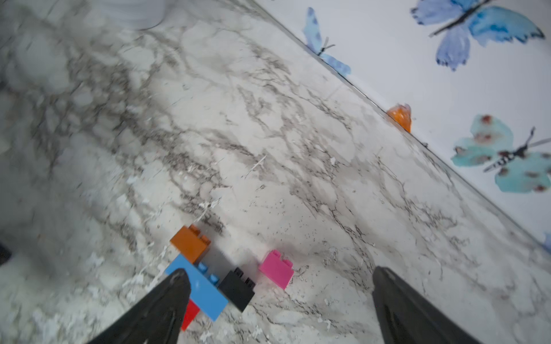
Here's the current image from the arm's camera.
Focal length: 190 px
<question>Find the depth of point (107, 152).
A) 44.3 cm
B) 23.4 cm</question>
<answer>B)</answer>
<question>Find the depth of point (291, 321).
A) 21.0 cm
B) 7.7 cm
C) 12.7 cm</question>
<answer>A)</answer>
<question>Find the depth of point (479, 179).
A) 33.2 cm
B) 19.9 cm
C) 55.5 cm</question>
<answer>A)</answer>
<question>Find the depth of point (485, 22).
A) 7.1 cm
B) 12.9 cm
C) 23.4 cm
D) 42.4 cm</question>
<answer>C)</answer>
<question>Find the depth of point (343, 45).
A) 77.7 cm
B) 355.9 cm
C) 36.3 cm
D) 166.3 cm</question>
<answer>C)</answer>
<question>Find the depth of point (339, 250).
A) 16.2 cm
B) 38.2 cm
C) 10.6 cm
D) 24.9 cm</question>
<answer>D)</answer>
